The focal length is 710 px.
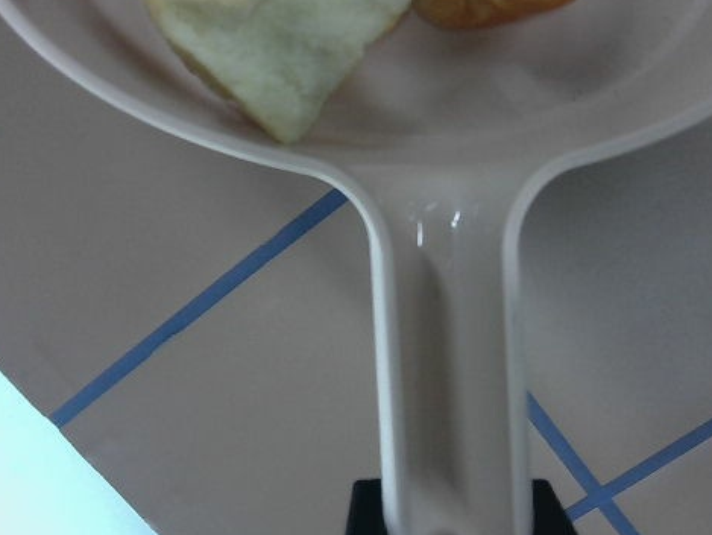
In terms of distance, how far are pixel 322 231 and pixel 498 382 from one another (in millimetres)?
262

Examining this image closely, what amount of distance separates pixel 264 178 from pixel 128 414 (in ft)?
0.56

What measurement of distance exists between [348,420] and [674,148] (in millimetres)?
238

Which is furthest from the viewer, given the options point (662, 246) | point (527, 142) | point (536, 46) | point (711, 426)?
point (711, 426)

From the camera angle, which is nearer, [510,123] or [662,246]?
[510,123]

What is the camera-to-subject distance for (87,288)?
1.365 ft

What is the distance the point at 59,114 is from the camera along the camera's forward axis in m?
0.39

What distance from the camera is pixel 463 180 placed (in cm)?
14.6

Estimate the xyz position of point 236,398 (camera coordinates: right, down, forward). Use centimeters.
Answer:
(-7.1, 7.8, 42.9)

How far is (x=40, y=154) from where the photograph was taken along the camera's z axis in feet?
1.29

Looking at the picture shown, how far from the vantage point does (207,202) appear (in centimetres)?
39.2

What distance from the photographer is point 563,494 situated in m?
0.43

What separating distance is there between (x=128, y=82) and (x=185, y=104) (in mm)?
14

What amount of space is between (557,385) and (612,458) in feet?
0.20

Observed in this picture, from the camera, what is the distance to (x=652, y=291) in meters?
0.39

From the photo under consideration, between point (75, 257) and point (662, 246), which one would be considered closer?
point (662, 246)

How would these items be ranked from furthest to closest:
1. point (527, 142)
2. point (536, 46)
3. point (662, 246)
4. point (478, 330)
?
point (662, 246), point (536, 46), point (527, 142), point (478, 330)

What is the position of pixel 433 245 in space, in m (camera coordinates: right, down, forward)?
(0.016, -0.004, 0.142)

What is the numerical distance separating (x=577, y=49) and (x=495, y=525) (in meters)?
0.13

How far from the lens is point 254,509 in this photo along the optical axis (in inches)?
17.76

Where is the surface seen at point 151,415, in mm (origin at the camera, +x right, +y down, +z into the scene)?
(-123, 89, 437)

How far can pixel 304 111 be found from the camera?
6.69 inches

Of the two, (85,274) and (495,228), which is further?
(85,274)
